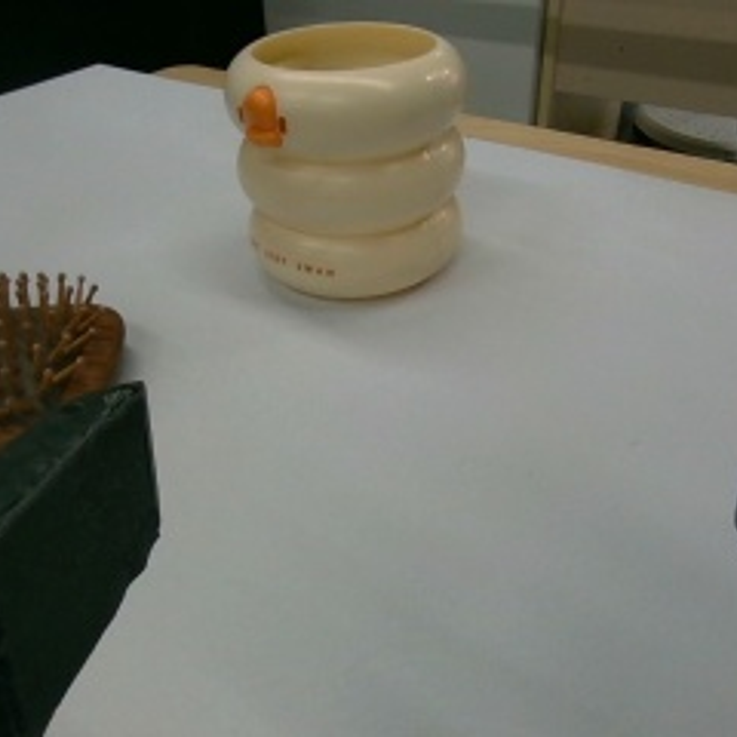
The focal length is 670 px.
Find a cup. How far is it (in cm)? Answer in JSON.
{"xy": [348, 152], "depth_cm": 26.0}
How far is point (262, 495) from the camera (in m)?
0.221
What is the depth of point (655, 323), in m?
0.286
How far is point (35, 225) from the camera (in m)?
0.381
